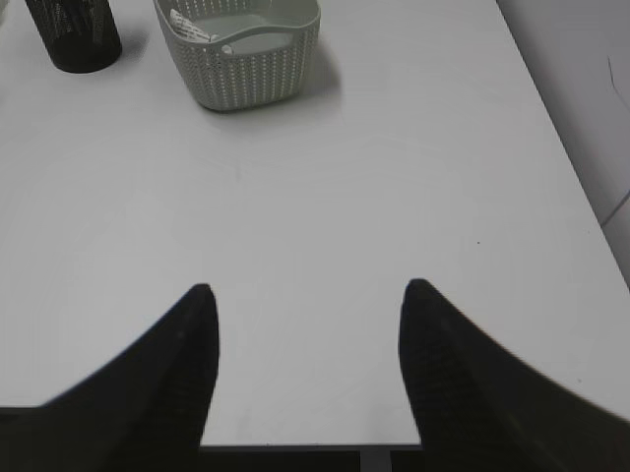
tool tip to the basket at (254, 63), distance please
Tell me briefly.
Distance from the fingertips to the basket at (254, 63): 37.0 cm.
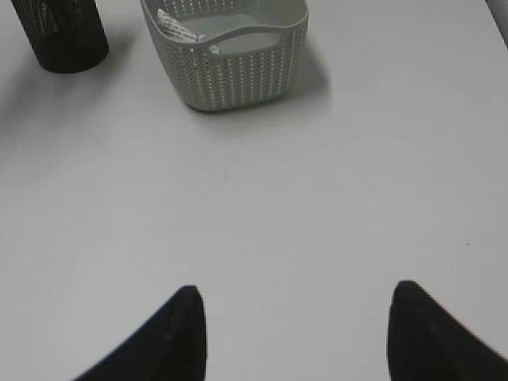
tool tip to the basket at (242, 66), distance please
Tell me briefly.
Distance from the fingertips to the basket at (242, 66): 37.2 cm.
